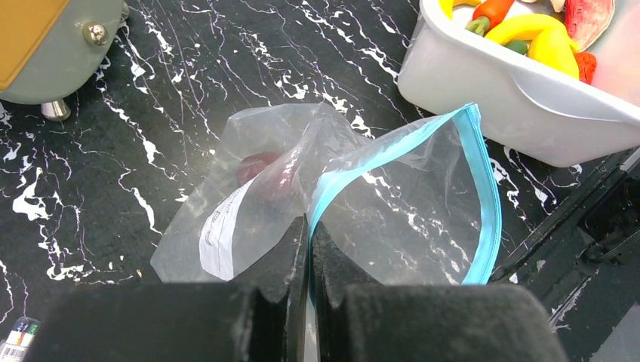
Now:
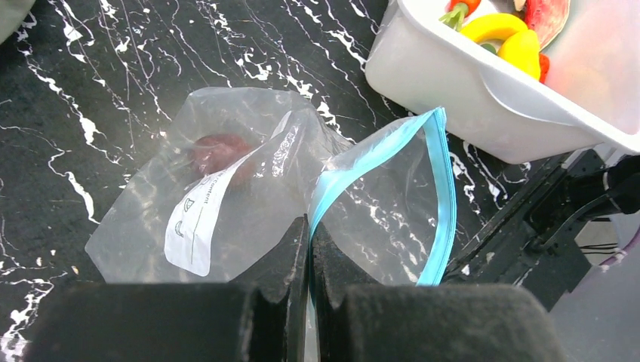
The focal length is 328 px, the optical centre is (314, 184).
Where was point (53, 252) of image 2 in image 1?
[121, 257]
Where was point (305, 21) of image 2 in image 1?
[338, 42]
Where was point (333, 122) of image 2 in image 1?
[368, 134]
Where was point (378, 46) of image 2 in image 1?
[409, 58]
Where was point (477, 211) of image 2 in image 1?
[523, 217]
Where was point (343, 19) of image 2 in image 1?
[375, 37]
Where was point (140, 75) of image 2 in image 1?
[192, 101]
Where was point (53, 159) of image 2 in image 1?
[122, 177]
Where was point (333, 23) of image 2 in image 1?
[365, 41]
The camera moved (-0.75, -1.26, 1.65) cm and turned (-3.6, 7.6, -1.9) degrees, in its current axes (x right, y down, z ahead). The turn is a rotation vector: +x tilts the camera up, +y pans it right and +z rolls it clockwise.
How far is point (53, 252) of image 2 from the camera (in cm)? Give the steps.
Match in image 1: (121, 257)
Lens distortion: small
Without the rotation = (121, 257) rotated by (3.6, -7.6, 1.9) degrees = (58, 234)
Shift in y = 234 − 252 = -18 px
Pixels from centre = 234 − 184 = 50 px
Depth = (focal length × move down − pixels from centre × move ahead) ÷ shift = (328 × (-1.26) − 50 × 1.65) ÷ (-18) = (-413.28 − 82.5) ÷ (-18) = -495.78 ÷ (-18) = 27.5 cm
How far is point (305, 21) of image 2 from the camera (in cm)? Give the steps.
Match in image 1: (338, 42)
Lens distortion: small
Without the rotation = (338, 42) rotated by (3.6, -7.6, 1.9) degrees = (300, 17)
Shift in x = 300 − 305 = -5 px, too small to triangulate
Depth by eye ≈ 42.4 cm
